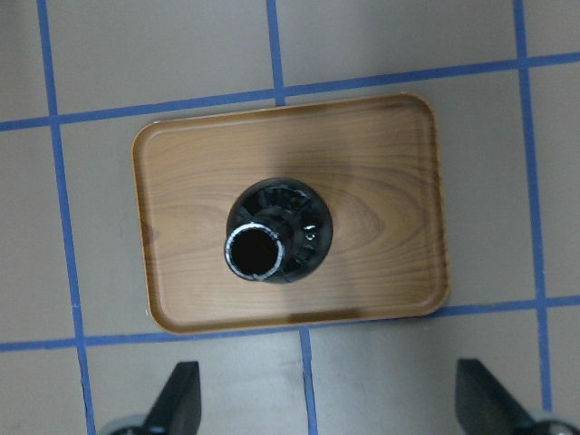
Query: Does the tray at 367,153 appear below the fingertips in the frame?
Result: no
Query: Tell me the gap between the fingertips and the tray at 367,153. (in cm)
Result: 30
